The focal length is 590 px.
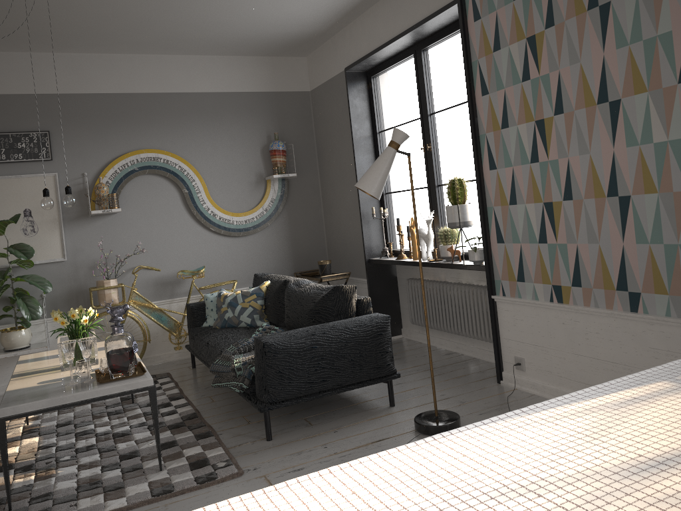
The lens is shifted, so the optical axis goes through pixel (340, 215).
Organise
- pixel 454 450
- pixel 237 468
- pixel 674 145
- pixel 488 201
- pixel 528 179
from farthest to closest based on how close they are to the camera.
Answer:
pixel 488 201, pixel 528 179, pixel 237 468, pixel 674 145, pixel 454 450

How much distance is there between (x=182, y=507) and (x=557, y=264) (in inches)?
93.5

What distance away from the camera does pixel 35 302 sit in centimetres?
500

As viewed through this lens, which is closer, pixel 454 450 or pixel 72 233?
pixel 454 450

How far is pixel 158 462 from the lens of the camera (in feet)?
10.5

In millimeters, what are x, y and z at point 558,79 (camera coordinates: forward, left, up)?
(3302, -1226, 762)

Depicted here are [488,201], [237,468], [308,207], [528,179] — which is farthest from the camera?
[308,207]

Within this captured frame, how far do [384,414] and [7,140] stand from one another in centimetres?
405

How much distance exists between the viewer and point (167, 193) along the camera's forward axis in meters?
5.79

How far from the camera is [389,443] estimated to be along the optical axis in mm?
3166

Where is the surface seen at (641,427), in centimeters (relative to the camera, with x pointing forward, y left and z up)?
(115, -59, -41)

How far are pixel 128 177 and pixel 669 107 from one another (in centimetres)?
457

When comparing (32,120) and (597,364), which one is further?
(32,120)

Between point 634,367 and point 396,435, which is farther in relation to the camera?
point 396,435

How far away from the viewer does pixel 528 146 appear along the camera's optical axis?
357 cm

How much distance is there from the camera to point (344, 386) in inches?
140

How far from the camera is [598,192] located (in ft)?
10.3

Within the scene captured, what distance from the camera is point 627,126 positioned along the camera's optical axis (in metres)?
2.94

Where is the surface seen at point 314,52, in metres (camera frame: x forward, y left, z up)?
(6.25, 0.27, 1.73)

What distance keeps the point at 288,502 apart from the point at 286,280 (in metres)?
3.65

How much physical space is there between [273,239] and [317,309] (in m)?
2.42

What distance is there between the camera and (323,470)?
1.10 meters

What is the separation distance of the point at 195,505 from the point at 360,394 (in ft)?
5.14
